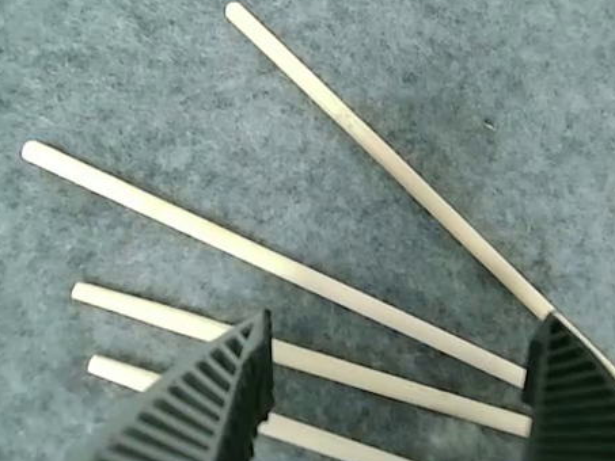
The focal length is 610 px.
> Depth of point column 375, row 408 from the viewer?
6.1in
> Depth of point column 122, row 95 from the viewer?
6.3in
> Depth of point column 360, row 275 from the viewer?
6.3in
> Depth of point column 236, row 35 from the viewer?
6.5in
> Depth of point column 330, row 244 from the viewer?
6.3in
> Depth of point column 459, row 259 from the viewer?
6.4in
